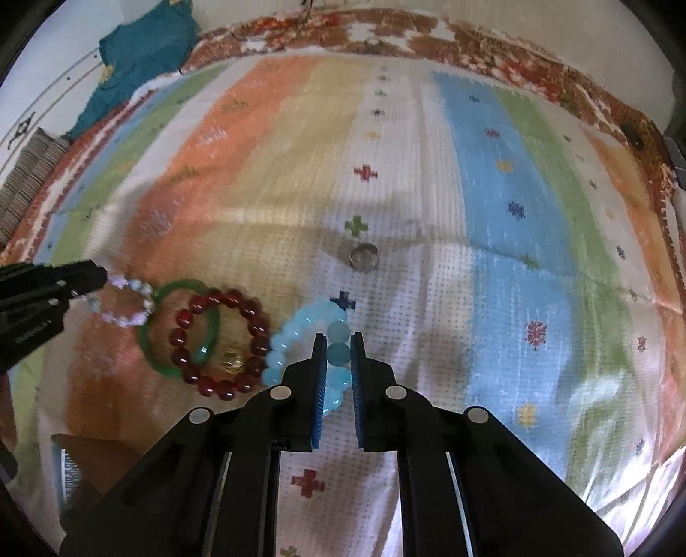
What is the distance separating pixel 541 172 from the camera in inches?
8.86

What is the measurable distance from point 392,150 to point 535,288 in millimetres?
175

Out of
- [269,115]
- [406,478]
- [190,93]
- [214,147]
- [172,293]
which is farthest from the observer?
[190,93]

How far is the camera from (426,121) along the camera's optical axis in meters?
0.25

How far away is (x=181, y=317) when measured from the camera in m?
0.15

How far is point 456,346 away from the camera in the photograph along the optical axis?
0.15 meters

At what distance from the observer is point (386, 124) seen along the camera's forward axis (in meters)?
0.25

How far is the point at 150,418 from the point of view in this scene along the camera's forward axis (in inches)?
5.24

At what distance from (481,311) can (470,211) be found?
0.09 metres

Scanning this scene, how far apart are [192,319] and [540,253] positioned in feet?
0.90

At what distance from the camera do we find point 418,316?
159 millimetres

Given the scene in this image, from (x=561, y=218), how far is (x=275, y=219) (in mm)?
278

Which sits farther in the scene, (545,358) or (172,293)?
(172,293)

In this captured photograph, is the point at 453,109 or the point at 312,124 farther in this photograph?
the point at 453,109

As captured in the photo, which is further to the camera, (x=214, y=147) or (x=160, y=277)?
(x=214, y=147)

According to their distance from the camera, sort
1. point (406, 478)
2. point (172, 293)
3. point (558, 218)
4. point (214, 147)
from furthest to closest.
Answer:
point (214, 147), point (558, 218), point (172, 293), point (406, 478)

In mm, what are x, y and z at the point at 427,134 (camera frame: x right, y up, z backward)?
(90, 155, -238)

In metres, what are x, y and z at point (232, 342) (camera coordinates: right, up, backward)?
(-0.072, -0.040, -0.157)

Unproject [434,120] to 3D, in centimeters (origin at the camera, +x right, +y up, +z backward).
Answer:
(10.8, 18.7, -25.3)

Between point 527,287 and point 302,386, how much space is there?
0.18 meters

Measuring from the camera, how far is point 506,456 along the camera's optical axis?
0.05 m

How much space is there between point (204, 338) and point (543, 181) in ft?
1.17

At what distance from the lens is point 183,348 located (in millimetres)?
152
